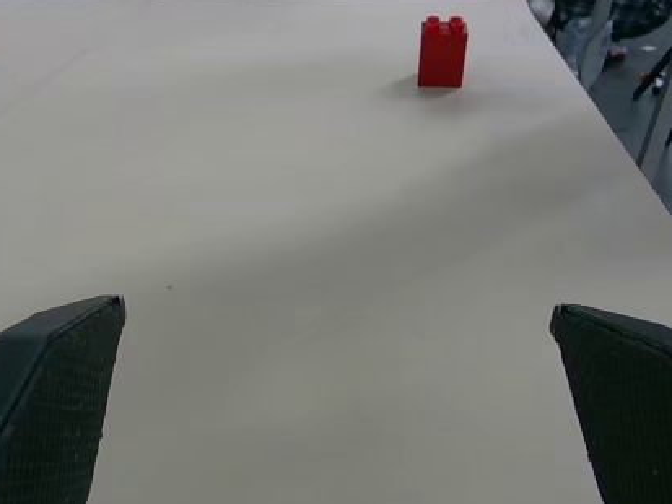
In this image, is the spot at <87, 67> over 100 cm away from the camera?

no

